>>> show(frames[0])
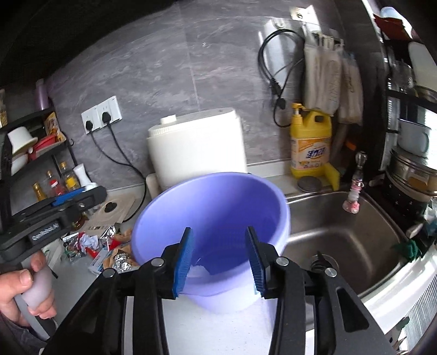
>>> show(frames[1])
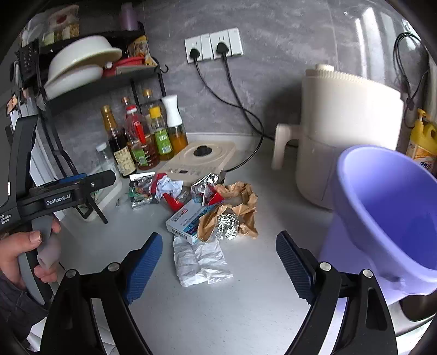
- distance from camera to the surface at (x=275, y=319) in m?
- roughly 0.158m
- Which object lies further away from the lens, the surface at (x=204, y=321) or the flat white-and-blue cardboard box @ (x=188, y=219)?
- the flat white-and-blue cardboard box @ (x=188, y=219)
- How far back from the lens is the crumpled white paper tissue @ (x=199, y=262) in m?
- roughly 0.238m
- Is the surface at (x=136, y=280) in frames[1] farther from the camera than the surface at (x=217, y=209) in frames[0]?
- no
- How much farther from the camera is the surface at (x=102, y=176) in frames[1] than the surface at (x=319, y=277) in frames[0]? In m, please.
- 0.093m
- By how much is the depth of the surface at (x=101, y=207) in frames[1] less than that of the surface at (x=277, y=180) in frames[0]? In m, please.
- 0.155m
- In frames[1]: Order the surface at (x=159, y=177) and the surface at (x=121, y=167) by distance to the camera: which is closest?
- the surface at (x=159, y=177)
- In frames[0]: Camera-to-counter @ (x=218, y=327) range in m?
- roughly 0.197m
